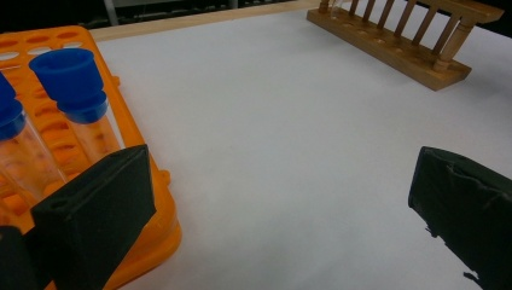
Would a person facing the camera need to reach to their right to get the blue-capped test tube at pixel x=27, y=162? -> yes
Suppose the robot wants the orange rack at pixel x=22, y=45 to leave its view as fast as possible. Should it rotate the camera left or right? -> right
If the picture were mirrored top-to-bottom, would the blue-capped test tube then sit nearer the bottom edge than the blue cap at pixel x=64, y=68? -> no
